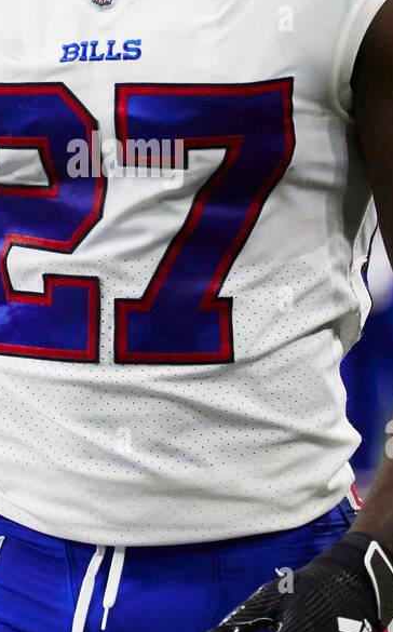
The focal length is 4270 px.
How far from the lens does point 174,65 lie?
9.93ft

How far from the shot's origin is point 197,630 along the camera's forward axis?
3.04 meters

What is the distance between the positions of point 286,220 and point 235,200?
0.05 metres

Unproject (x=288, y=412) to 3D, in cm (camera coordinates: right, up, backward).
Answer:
(7, -7, -311)

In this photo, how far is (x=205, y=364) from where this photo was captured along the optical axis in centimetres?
306

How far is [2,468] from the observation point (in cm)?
316

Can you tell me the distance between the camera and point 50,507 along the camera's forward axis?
3.10 m

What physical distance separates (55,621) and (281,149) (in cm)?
37

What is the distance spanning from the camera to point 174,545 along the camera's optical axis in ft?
10.1

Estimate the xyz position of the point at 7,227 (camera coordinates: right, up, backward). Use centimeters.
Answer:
(-14, 7, -316)

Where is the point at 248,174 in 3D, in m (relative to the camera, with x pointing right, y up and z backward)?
(0.04, 0.10, -3.05)

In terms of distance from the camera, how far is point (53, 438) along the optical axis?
310 centimetres

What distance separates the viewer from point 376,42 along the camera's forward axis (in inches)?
120

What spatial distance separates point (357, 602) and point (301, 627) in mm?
68

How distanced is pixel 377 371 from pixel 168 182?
17.1 ft

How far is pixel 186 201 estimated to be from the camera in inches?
120

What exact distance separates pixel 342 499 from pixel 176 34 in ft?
1.31

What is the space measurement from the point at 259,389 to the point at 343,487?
0.50 ft
